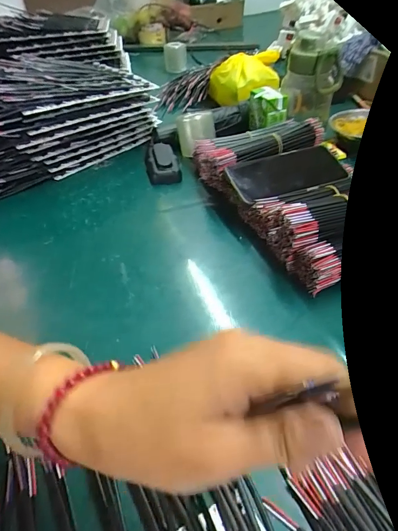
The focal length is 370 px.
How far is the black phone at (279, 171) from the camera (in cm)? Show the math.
Opposite edges: (232, 186), (337, 161)
Physical span parallel to the image plane ≈ 14.7 cm
Span in pixels = √((337 - 232)² + (186 - 161)²) = 108 px
Depth = focal length × physical span / span in pixels = 370 × 14.7 / 108 = 50.4 cm
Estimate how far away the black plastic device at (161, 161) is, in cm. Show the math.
Opposite edges: (160, 142), (160, 185)
Physical span parallel to the image plane ≈ 7.3 cm
Span in pixels = 185 - 142 = 43 px
Depth = focal length × physical span / span in pixels = 370 × 7.3 / 43 = 62.8 cm
